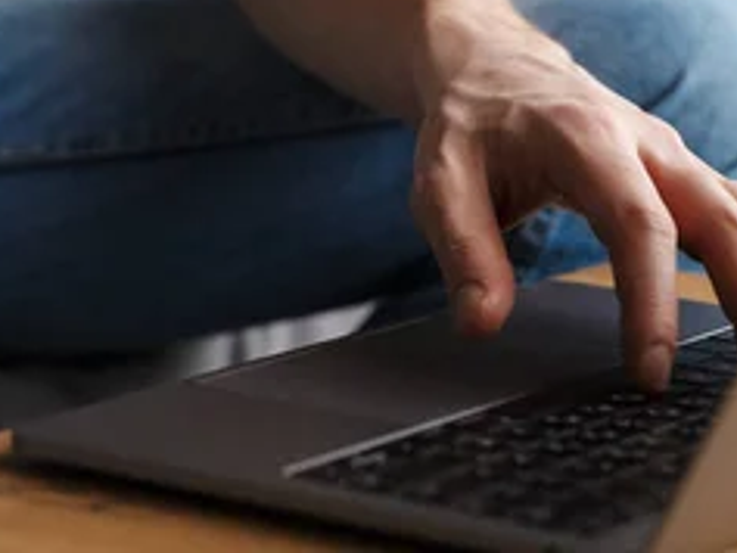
Question: Which of the laptop keyboard and the spot at (135, 187) is at the front, depth-wise?
Answer: the laptop keyboard

Question: How distant is the spot at (141, 290) from the laptop keyboard near (555, 452) (m)? No need to be exact.
Answer: 0.5 m

Question: Distance of the spot at (141, 290) from the lens (m)? No need to be exact.
Answer: 2.0 m

Question: what depth is the spot at (340, 222) at
(in m) No need to be exact.
Answer: 2.0 m

Question: Give me the depth of the spot at (611, 138). (in m) No need to be exact.
Answer: 1.7 m

Question: Can you measure the spot at (340, 222) to the spot at (135, 187) (m)? No need to be exact.
Answer: 0.1 m

